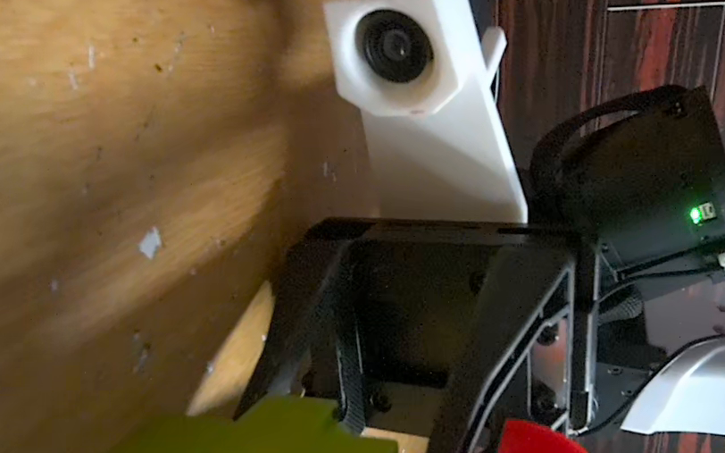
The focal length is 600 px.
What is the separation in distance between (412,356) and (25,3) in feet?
0.458

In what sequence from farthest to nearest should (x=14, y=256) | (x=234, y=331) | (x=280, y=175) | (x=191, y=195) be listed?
(x=280, y=175), (x=234, y=331), (x=191, y=195), (x=14, y=256)

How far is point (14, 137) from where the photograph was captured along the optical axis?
10.3 centimetres

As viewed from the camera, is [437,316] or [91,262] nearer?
[91,262]

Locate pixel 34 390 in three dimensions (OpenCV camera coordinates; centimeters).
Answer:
(-5.7, 2.7, 10.4)

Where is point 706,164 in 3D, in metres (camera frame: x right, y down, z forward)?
(0.124, -0.020, 0.216)

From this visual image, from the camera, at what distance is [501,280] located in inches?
6.68

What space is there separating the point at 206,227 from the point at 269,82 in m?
0.058

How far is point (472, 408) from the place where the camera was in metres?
0.146

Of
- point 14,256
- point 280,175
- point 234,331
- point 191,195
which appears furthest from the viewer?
point 280,175

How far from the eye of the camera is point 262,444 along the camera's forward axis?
127 mm

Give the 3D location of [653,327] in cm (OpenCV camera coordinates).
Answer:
(13.9, 4.6, 27.7)

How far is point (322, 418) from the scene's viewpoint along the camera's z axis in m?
0.137

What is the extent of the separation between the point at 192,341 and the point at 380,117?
0.276ft

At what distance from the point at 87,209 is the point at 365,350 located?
0.356 feet

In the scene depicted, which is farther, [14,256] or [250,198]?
[250,198]

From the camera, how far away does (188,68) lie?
0.152 meters

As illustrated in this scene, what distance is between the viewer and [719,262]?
0.226 meters

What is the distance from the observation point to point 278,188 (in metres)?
0.203

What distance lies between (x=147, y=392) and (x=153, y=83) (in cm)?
6.4

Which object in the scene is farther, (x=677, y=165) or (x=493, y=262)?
(x=677, y=165)

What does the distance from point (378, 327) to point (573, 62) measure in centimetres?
56.0

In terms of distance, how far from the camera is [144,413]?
0.134 meters
